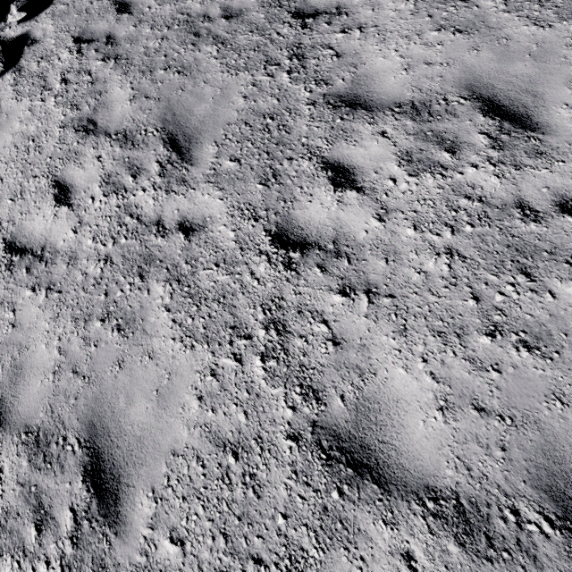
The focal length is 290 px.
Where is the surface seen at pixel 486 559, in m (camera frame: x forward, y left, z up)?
(2.02, -1.41, -1.92)

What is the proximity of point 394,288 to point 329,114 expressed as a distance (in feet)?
8.46

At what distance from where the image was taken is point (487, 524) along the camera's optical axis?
2076 mm

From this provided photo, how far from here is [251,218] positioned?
3.52 metres

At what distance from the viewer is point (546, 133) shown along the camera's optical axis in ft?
9.98

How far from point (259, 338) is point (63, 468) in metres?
2.42

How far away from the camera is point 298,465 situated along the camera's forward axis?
2.52 metres

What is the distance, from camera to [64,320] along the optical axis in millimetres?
3604

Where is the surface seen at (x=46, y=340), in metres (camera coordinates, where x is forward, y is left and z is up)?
(3.55, 2.98, -0.68)

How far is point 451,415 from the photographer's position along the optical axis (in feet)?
7.73

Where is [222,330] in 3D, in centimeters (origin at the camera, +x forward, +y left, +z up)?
(312, 70, -48)

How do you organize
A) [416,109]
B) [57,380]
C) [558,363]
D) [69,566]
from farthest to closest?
1. [416,109]
2. [57,380]
3. [69,566]
4. [558,363]

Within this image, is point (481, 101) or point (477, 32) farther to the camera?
point (477, 32)

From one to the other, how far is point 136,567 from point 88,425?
1367mm

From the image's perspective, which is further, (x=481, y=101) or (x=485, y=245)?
(x=481, y=101)

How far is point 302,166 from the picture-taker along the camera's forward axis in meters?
3.66

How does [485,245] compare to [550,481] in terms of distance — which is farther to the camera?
[485,245]

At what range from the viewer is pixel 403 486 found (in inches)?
89.6

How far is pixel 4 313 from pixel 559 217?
659cm

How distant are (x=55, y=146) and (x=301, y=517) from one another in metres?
6.19

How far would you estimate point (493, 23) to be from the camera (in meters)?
3.76

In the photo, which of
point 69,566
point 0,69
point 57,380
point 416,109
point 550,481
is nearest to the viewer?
point 550,481

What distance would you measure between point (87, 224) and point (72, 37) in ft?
14.2
